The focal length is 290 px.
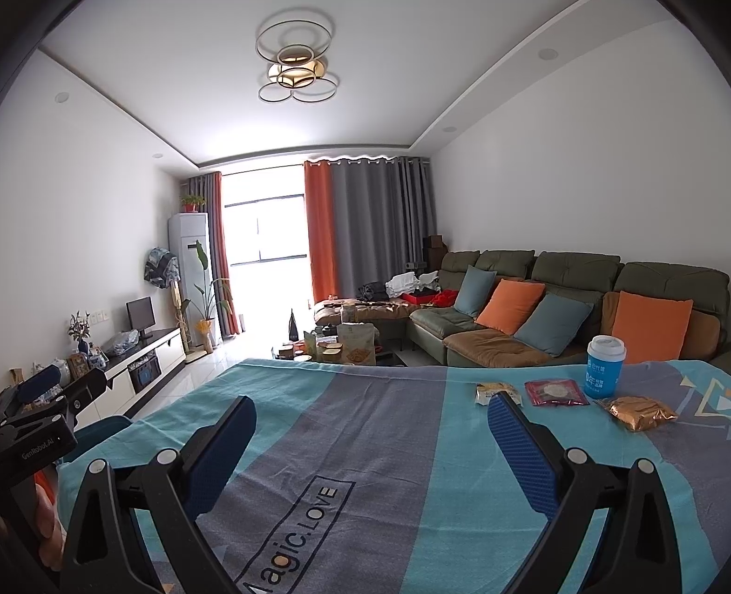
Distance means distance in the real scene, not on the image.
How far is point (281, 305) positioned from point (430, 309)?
90.40 inches

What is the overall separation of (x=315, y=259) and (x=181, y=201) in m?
2.044

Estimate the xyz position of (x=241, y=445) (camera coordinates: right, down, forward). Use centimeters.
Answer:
(-4.6, 5.3, 8.7)

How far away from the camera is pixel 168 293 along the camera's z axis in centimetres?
281.5

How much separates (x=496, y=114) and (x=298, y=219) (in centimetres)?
276.6

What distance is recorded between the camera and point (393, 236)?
149.62 inches

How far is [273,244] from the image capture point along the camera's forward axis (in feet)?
12.287

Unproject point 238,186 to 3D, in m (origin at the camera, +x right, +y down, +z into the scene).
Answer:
(-1.779, -1.576, 3.551)

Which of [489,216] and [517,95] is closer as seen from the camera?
[517,95]

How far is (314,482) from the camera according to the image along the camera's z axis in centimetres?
21.5

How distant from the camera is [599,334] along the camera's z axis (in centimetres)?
108.1

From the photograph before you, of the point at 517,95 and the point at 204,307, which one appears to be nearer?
the point at 517,95

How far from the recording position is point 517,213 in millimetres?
2107

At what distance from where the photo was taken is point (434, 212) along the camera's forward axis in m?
3.821

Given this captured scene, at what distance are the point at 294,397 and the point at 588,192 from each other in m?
1.968

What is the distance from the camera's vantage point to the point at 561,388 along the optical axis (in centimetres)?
31.6

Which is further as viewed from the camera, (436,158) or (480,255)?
(436,158)

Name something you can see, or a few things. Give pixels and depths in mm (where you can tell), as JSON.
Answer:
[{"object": "pale wrapper", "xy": [492, 392]}, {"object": "blue cup", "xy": [605, 367], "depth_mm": 266}, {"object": "red packet", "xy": [555, 393], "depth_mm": 311}, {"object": "gold crumpled wrapper", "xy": [641, 414]}]
